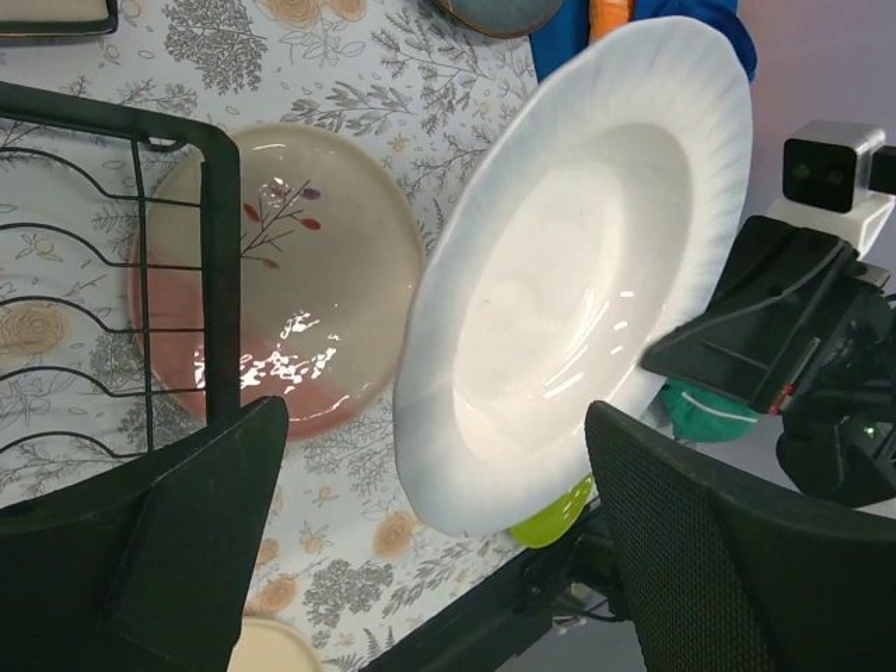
**What's the z-distance of the white deep plate located at <585, 241> from the camera, in cm?**
roughly 23.0cm

**gripper has to go left to reach the white deep plate located at <585, 241>?**
no

